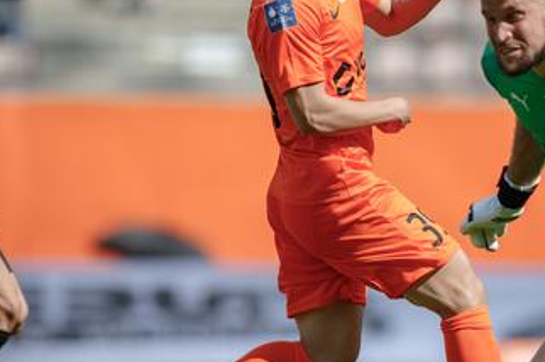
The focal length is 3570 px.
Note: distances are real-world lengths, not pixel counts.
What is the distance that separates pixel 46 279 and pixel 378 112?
54.7ft

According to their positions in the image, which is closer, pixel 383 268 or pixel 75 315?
pixel 383 268

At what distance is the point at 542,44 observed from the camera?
1331cm

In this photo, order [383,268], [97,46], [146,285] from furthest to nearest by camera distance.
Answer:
[97,46], [146,285], [383,268]

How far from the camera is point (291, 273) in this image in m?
14.8

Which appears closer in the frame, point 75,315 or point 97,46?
point 75,315

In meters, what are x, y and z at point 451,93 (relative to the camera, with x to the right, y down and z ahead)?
(1.73, -0.84, 34.43)

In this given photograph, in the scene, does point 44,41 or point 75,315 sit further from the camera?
point 44,41

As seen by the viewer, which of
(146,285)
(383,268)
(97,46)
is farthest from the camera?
(97,46)

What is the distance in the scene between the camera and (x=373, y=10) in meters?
15.5

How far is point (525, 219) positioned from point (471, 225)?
659 inches

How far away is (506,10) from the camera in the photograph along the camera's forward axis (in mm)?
13207

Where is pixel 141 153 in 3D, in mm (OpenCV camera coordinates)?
(-1166, -248, 31765)

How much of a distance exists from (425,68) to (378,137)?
527 centimetres

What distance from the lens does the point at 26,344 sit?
30527mm

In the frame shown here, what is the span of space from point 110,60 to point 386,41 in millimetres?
3029

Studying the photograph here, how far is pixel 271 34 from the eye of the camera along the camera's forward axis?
1407 cm

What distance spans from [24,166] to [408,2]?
16.0m

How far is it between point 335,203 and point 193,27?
2358 cm

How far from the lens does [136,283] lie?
100ft

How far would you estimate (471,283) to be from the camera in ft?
47.5

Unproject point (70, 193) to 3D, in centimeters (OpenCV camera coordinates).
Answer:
(-178, 11, 3147)

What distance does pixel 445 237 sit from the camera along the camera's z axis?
14.4 meters
